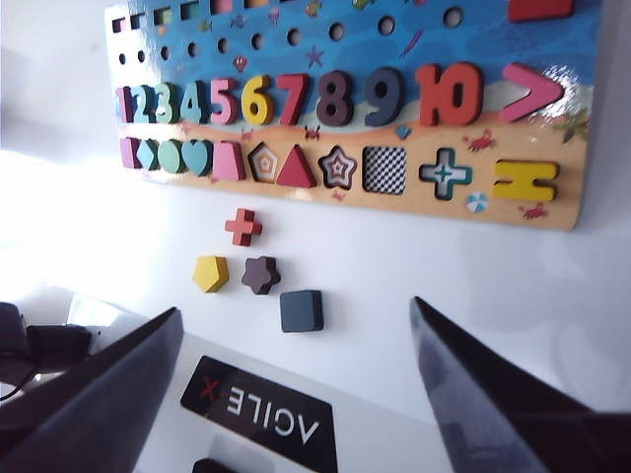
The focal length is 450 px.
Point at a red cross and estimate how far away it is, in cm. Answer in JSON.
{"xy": [244, 227], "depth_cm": 38.4}
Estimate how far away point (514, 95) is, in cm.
26.1
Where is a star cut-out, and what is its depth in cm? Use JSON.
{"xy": [338, 167], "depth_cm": 33.9}
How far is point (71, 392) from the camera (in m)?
0.078
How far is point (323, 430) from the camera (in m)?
0.378
